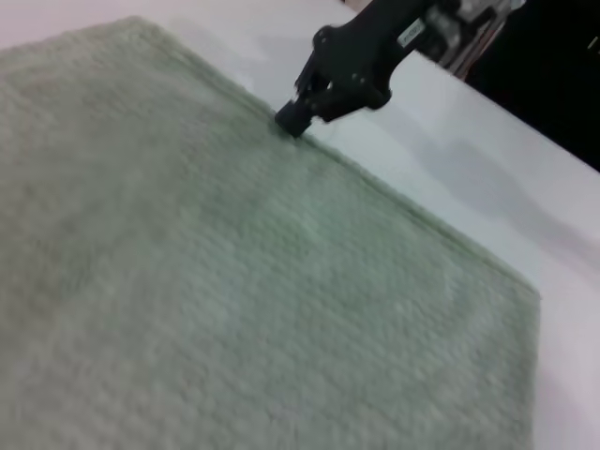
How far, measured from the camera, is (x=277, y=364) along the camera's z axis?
276 mm

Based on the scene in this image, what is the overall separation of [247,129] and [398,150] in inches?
6.10

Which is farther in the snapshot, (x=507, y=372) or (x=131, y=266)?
(x=507, y=372)

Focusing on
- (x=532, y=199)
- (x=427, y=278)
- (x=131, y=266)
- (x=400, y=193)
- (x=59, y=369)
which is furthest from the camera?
(x=532, y=199)

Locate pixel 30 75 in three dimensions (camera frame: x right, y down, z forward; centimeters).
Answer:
(-15.5, -9.0, 34.0)

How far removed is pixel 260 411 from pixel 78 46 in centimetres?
27.1

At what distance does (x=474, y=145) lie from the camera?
1.897 feet

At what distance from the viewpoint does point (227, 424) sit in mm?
244

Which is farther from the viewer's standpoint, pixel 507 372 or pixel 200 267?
pixel 507 372

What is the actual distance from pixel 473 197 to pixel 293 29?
251 millimetres

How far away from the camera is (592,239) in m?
0.545

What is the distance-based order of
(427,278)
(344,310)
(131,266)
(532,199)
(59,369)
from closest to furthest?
(59,369) < (131,266) < (344,310) < (427,278) < (532,199)

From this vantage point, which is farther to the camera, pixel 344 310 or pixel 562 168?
pixel 562 168

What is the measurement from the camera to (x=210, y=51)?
472 millimetres

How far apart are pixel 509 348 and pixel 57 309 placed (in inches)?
10.63

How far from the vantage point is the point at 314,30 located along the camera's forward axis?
0.609 m

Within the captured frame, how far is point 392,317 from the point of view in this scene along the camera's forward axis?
1.103 feet

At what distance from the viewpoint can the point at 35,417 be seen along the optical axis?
0.696 ft

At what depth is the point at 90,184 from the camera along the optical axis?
0.302 m

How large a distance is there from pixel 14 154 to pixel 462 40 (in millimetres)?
269

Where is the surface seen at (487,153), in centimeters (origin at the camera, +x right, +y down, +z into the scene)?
(19.6, -7.5, 57.9)

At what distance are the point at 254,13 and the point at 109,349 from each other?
420 mm

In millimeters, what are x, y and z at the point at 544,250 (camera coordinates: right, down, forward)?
(211, 20, 485)
